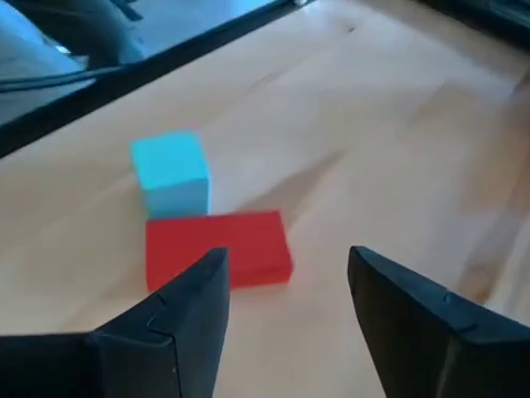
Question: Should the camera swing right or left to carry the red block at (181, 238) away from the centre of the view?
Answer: Right.

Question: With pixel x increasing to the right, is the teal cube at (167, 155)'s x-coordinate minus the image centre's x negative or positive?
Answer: Negative.

